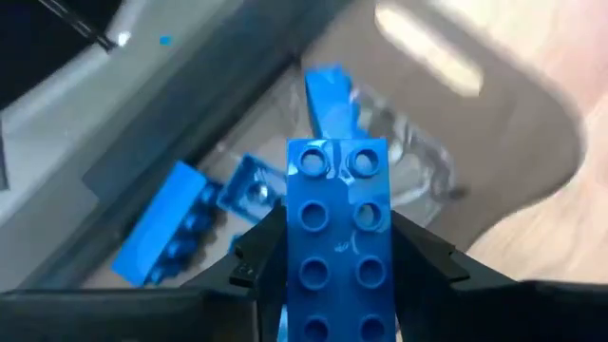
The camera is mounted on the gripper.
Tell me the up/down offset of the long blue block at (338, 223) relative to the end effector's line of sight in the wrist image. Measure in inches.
Up 0.5 in.

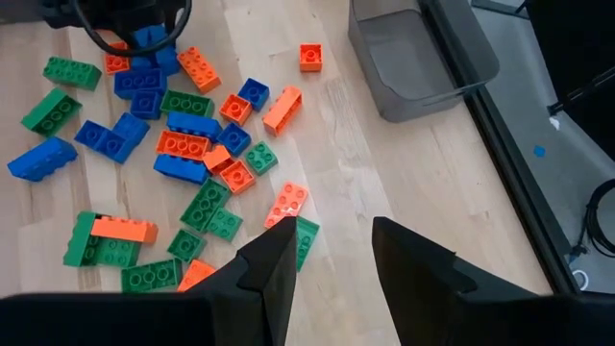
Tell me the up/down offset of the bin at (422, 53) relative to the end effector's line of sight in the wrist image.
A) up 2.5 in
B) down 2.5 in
A)

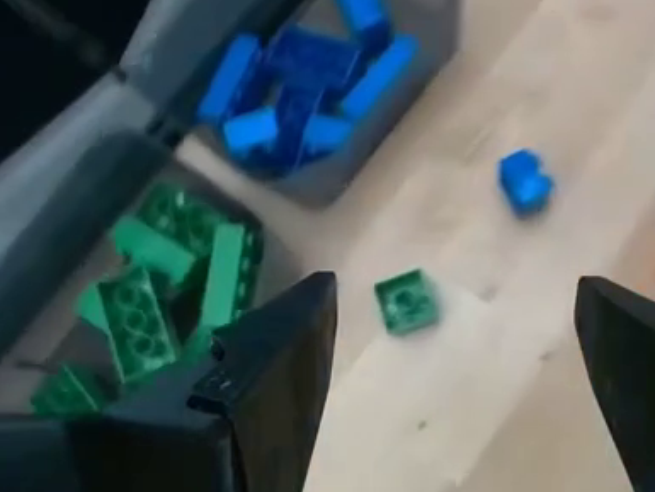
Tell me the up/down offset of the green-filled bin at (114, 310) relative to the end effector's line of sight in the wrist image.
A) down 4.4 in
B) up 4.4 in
A)

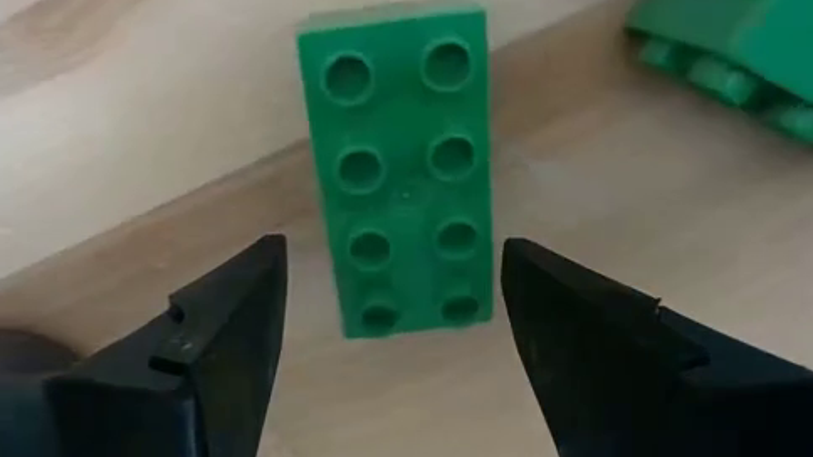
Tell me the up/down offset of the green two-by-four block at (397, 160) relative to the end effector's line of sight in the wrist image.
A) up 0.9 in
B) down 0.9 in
A)

